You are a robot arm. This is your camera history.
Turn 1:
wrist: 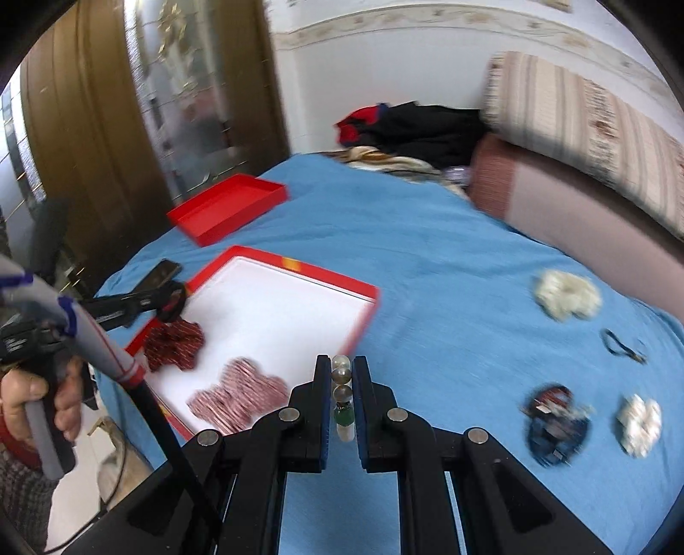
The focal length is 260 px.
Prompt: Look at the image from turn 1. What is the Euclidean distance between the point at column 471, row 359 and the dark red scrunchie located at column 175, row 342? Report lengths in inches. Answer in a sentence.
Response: Between the point at column 471, row 359 and the dark red scrunchie located at column 175, row 342, the distance is 13.8 inches.

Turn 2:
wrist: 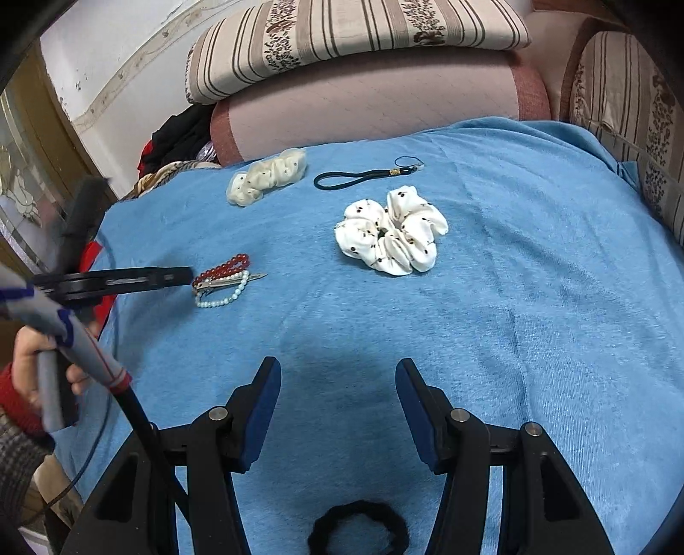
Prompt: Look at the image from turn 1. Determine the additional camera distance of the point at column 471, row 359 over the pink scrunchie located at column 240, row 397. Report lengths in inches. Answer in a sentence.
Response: The point at column 471, row 359 is farther from the camera than the pink scrunchie located at column 240, row 397 by 1.6 inches.

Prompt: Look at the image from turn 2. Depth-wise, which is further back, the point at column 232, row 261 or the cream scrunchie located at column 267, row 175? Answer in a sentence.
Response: Comparing how far the point at column 232, row 261 and the cream scrunchie located at column 267, row 175 are from the camera, the farther is the cream scrunchie located at column 267, row 175.

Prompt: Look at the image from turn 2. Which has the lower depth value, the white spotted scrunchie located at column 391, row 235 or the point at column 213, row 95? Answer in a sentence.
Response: Of the white spotted scrunchie located at column 391, row 235 and the point at column 213, row 95, nearest the camera position is the white spotted scrunchie located at column 391, row 235.

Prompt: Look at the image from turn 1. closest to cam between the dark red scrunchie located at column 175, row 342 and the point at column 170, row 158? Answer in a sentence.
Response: Comparing the dark red scrunchie located at column 175, row 342 and the point at column 170, row 158, the smaller distance from the camera belongs to the dark red scrunchie located at column 175, row 342.

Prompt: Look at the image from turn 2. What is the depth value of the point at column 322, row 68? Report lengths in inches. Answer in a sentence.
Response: The point at column 322, row 68 has a depth from the camera of 14.8 inches.

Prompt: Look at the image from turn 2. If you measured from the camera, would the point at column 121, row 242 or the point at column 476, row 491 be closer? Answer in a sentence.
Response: Comparing the point at column 121, row 242 and the point at column 476, row 491, the smaller distance from the camera belongs to the point at column 476, row 491.

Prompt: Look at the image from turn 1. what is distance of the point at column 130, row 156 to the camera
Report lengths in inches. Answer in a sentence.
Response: Along the camera's viewing axis, the point at column 130, row 156 is 22.9 inches out.

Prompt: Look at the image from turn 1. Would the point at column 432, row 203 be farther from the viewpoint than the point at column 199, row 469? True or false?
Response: true

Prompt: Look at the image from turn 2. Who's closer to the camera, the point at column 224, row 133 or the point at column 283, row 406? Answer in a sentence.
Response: Between the point at column 283, row 406 and the point at column 224, row 133, the nearer to the camera turns out to be the point at column 283, row 406.

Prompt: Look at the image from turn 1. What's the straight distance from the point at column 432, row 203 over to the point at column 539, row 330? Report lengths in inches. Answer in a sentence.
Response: From the point at column 432, row 203 to the point at column 539, row 330 it is 13.1 inches.

